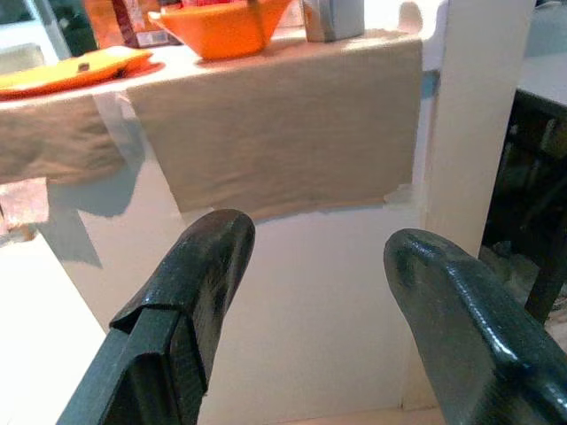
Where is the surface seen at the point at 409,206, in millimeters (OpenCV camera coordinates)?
(177, -7, 519)

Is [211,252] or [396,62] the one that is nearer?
[211,252]

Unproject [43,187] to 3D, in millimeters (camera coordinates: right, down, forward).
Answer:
(-318, -32, 470)

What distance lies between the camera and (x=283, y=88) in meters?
0.413

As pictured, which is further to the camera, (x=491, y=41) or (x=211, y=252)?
(x=491, y=41)

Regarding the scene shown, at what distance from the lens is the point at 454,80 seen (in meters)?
0.419

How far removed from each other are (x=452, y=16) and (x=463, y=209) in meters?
0.261

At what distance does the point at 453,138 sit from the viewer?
45.9 centimetres

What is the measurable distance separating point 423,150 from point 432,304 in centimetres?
43.3

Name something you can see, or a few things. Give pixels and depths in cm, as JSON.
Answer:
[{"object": "orange plate", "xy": [70, 70], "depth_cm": 48.6}, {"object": "grey container", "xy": [331, 17], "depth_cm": 43.9}, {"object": "orange bowl", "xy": [222, 27], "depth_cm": 42.8}, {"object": "tan cloth", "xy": [274, 133], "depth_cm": 44.1}]

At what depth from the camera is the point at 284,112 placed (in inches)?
16.85

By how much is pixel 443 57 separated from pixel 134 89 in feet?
1.150

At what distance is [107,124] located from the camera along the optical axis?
42.7 centimetres

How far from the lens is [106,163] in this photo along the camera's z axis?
0.453 m

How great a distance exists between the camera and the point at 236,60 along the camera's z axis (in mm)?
428

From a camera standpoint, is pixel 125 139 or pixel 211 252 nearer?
pixel 211 252

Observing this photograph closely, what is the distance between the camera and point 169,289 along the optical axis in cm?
6.5

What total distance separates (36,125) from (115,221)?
152mm
